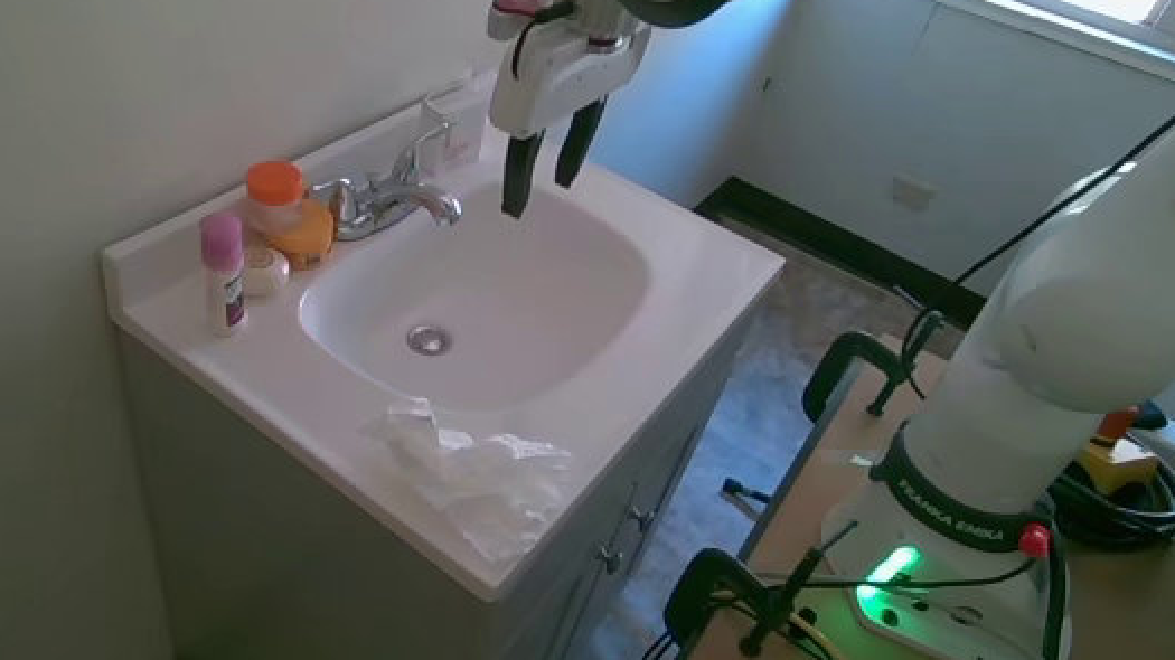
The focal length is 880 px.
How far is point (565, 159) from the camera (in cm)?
83.9
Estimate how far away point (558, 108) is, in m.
0.719
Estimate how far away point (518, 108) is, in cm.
67.8
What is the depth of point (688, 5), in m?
0.550
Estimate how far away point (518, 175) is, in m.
0.762
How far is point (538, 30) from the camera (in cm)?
65.8
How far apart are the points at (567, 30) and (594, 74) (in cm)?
6.6
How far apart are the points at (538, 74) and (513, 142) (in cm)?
8.8
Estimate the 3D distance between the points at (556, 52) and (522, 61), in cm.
2.8
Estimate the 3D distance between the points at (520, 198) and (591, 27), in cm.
15.9
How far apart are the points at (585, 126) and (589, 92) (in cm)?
5.9
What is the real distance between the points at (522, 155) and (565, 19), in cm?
11.7
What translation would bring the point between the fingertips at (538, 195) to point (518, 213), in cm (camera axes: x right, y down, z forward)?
-2.1, 2.2, -3.8
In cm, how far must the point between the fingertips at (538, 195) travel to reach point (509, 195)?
5.4
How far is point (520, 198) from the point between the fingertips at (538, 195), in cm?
5.6
